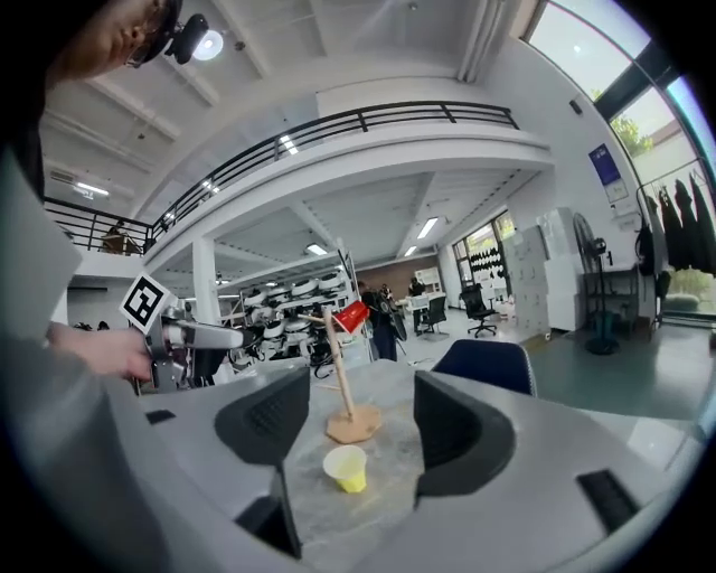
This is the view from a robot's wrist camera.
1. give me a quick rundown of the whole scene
A wide fisheye view from between two dark gripper jaws shows a gray tabletop with a cup and a wooden stand on it. Behind it is a bright, white-walled workspace with office chairs, shelving, a standing fan and an upper level. A person is partly visible at the left, with a hand by a device carrying a black and white square marker.
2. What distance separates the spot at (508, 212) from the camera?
2.9 m
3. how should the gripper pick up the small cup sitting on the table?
Close the jaws gently around its sides, since it looks light and thin enough to crush, and avoid bumping the stand behind it.
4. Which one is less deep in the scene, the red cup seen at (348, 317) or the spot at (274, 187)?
the red cup seen at (348, 317)
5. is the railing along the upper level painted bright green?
No, it's black.
